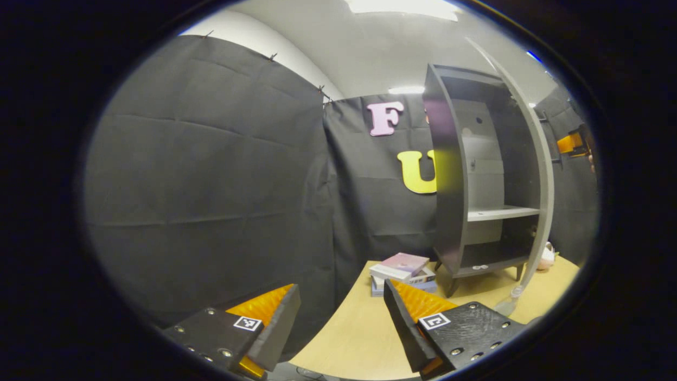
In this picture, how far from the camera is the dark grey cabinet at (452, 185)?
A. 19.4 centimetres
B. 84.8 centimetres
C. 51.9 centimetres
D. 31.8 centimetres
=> C
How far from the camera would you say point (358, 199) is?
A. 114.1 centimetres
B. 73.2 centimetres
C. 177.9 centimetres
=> A
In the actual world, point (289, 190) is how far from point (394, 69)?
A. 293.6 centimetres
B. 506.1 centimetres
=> A
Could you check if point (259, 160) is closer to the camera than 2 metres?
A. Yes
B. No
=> A
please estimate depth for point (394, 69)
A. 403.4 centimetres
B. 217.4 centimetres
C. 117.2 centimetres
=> B
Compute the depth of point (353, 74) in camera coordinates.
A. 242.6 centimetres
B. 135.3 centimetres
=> A
